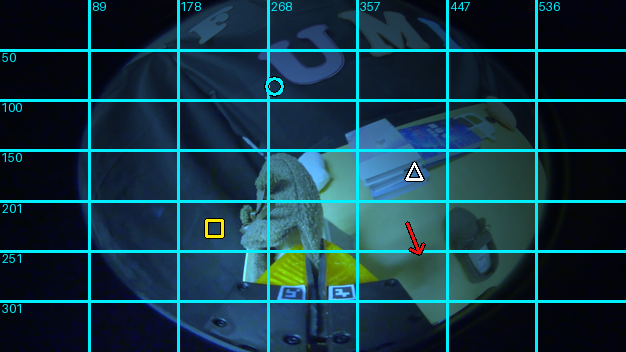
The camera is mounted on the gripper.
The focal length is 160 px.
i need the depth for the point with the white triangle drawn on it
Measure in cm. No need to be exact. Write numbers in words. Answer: Thirty-seven centimetres
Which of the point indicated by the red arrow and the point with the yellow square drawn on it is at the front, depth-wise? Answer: The point indicated by the red arrow
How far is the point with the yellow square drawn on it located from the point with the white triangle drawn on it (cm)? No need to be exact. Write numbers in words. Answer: Sixty-eight centimetres
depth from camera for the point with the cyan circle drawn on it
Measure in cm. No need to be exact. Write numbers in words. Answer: Fifty-eight centimetres
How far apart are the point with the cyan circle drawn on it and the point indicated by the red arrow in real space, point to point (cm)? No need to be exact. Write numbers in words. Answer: Eighty-six centimetres
